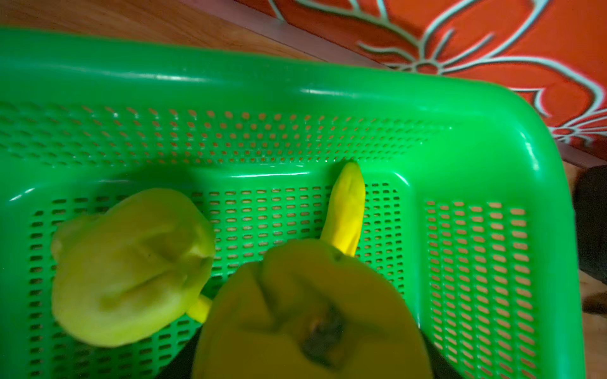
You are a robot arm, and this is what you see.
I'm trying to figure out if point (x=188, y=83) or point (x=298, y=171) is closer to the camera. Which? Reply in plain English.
Closer: point (x=188, y=83)
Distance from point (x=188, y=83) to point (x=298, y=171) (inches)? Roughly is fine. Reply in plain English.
Estimated: 4 in.
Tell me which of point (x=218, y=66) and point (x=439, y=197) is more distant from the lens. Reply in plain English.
That would be point (x=439, y=197).
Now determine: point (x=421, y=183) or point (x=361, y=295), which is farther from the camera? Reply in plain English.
It would be point (x=421, y=183).
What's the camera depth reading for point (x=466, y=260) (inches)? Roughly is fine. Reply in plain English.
The camera is 7 in from point (x=466, y=260).
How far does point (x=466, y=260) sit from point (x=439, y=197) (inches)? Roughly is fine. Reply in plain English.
Just about 2 in.
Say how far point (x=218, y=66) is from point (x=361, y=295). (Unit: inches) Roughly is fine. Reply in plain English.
Straight line: 4 in.
